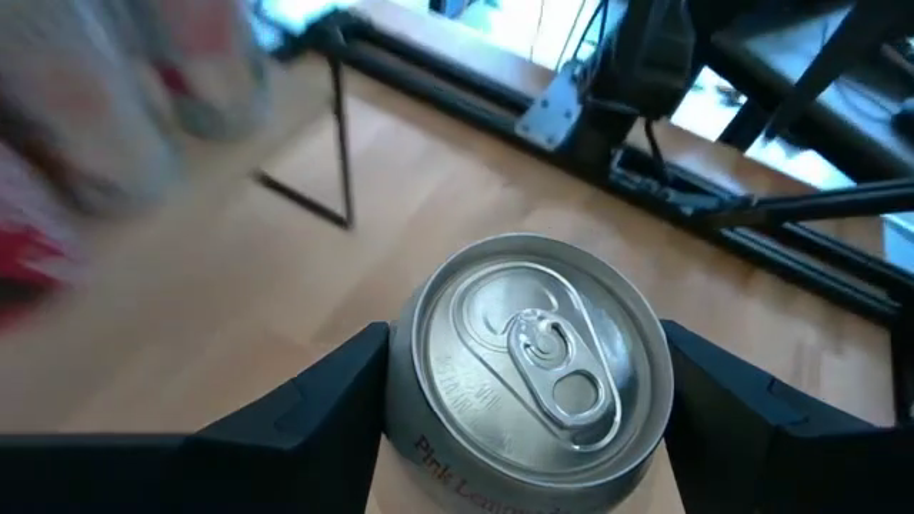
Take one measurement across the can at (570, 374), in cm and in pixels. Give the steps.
Physical size: about 5.3 cm
Endpoints: (389, 374), (671, 374)
Size in pixels = 671 - 389 = 282 px
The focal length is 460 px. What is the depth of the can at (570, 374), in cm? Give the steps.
Distance = focal length * physical size / size in pixels = 460 * 5.3 / 282 = 8.6 cm
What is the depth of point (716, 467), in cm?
7.3
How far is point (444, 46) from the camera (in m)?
0.61
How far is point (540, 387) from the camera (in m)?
0.08
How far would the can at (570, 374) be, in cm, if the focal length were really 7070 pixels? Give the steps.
Distance = focal length * physical size / size in pixels = 7070 * 5.3 / 282 = 132.9 cm
